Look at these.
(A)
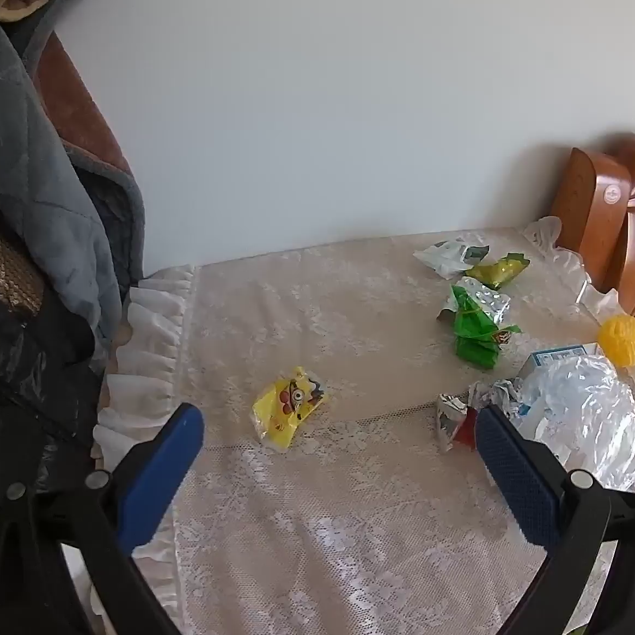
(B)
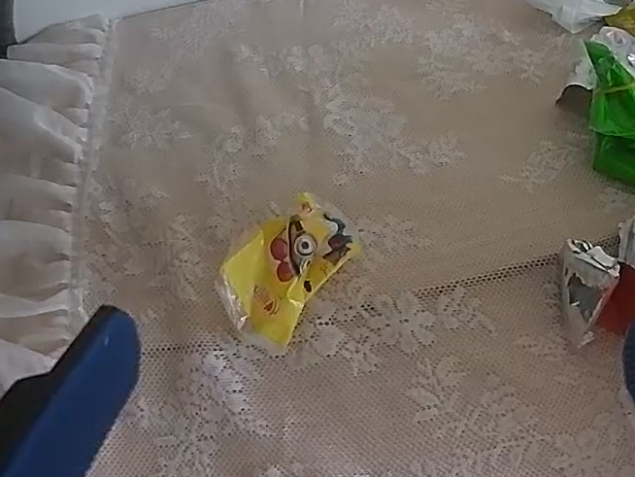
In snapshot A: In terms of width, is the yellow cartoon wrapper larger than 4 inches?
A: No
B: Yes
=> A: No
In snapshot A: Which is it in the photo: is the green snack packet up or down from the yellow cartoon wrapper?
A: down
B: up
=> B: up
